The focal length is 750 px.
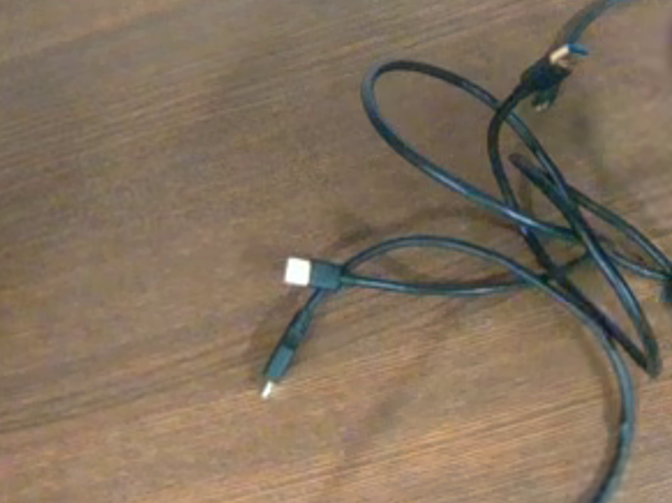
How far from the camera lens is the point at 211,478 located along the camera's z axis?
1.389ft

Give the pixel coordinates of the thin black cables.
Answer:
(578,229)

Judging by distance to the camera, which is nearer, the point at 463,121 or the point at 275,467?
the point at 275,467

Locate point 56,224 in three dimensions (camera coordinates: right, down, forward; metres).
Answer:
(-0.184, -0.018, 0.495)

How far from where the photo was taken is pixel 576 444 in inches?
15.26

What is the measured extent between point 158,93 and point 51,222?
0.365 feet

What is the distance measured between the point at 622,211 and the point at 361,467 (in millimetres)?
201

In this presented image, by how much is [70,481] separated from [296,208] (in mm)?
205

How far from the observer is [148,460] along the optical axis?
43.4cm

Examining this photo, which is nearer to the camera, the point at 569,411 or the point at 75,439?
the point at 569,411

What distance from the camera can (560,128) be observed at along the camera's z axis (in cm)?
43.9

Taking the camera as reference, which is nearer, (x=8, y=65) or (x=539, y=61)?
(x=539, y=61)

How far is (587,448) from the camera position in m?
0.386

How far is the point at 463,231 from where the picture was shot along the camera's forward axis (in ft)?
1.420

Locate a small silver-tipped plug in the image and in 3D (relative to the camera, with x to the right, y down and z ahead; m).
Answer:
[299, 273], at (-0.021, 0.012, 0.438)

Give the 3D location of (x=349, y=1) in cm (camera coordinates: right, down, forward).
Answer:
(0.9, -17.0, 49.8)

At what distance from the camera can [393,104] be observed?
1.534ft

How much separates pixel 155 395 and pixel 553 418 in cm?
22.3

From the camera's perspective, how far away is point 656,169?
0.419m
